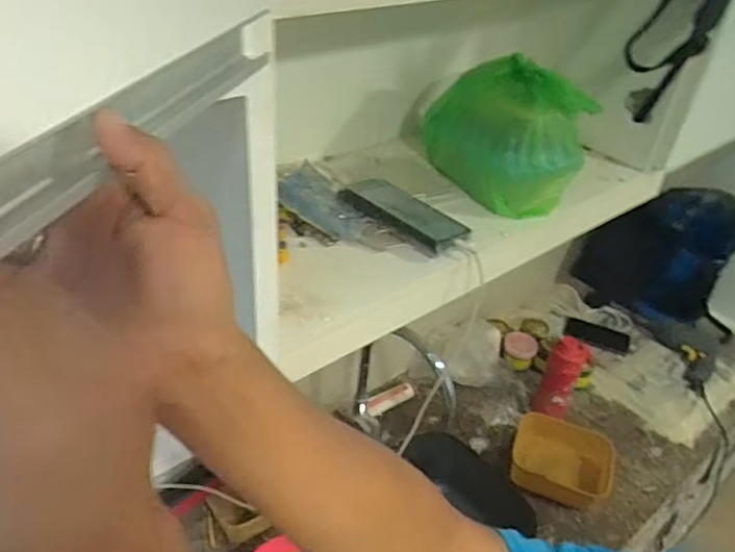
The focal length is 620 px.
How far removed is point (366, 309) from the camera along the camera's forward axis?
0.73 metres

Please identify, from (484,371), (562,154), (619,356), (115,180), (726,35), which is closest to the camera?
(115,180)

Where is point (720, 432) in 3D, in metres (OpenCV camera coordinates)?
(0.825, 0.366, 1.440)

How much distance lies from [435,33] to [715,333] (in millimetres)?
1165

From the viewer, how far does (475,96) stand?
2.768 feet

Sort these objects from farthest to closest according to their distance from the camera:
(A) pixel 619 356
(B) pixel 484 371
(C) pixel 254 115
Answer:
1. (A) pixel 619 356
2. (B) pixel 484 371
3. (C) pixel 254 115

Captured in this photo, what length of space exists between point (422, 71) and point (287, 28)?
0.742 feet

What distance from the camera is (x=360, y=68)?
0.95 m

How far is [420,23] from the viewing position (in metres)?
0.94

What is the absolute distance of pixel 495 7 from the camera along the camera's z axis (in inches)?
38.81

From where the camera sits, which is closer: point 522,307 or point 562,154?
point 562,154

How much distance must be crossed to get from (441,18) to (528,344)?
84.3 centimetres

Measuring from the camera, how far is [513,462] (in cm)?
129.9

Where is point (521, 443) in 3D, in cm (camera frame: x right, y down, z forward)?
(33.0, 35.9, 132.4)

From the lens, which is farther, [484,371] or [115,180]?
[484,371]

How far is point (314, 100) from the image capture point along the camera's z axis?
0.95m

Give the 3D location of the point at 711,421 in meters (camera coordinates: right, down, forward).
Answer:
(0.803, 0.339, 1.438)

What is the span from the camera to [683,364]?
1.56 m

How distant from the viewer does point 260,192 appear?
0.49m

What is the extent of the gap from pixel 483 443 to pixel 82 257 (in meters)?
1.21

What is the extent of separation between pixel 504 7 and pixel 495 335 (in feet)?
2.64

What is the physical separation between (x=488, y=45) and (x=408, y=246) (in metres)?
0.45

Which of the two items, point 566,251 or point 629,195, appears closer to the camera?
point 629,195
